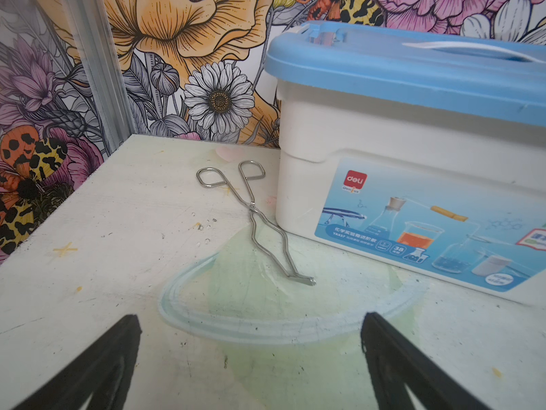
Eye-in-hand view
The distance from the camera to the surface at (22, 230) comes out to 0.26 m.
In this image, the depth of the surface at (462, 300) is roughly 0.25 m.
The surface at (133, 252) lies at roughly 0.23 m from the camera.
Between the surface at (22, 230) and the surface at (440, 257), the distance is 0.47 m.
When the surface at (173, 58) and the surface at (302, 188) are compared by distance to the camera, the closer is the surface at (302, 188).
Given the surface at (405, 144) and the surface at (440, 257), the farther one from the lens is the surface at (440, 257).
